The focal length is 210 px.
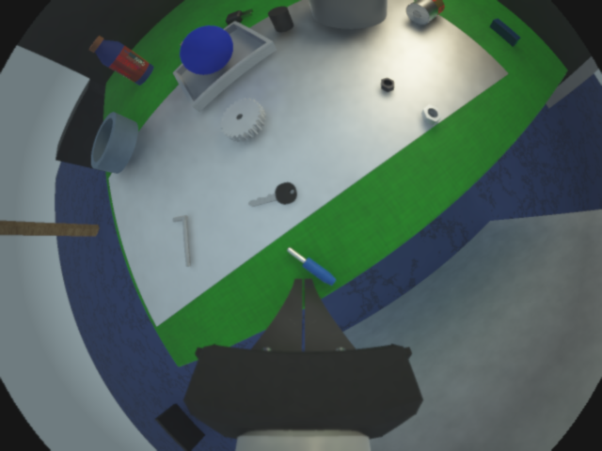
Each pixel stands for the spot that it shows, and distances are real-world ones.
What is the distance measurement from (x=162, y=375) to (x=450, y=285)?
2.062 metres

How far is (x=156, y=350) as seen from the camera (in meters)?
1.160

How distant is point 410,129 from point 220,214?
19.5 centimetres

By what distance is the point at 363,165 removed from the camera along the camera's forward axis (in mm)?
164

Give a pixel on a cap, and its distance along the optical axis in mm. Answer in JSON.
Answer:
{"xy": [281, 19], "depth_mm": 165}

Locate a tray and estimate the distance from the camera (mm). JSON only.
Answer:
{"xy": [240, 52], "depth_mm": 198}

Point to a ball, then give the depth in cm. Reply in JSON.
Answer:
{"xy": [206, 50], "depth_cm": 15.2}

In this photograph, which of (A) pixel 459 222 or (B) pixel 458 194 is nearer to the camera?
(B) pixel 458 194

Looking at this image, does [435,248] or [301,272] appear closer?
[301,272]

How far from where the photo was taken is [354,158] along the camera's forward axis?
16.6 cm

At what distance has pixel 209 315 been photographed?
19.6 cm

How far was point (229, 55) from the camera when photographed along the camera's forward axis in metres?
0.178

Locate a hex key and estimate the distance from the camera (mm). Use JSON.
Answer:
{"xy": [185, 237], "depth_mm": 200}

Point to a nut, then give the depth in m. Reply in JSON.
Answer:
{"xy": [434, 113], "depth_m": 0.145}

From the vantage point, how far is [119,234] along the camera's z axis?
0.803 feet

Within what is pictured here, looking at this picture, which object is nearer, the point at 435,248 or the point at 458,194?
the point at 458,194

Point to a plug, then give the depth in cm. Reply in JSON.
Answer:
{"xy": [314, 268], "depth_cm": 16.3}

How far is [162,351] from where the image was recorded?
1142mm

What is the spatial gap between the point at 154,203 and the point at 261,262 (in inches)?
6.63

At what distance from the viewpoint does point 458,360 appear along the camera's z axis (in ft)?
0.917

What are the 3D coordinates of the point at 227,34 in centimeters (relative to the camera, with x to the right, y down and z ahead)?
(-8.5, -21.9, 15.8)

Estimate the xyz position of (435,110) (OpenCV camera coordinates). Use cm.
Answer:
(12.0, -10.3, 14.1)

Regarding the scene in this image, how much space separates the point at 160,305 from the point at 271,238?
187mm
